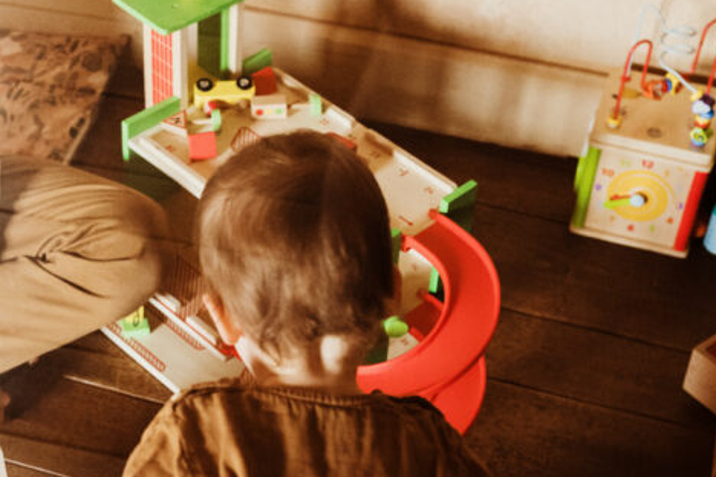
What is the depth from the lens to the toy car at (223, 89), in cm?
132.0
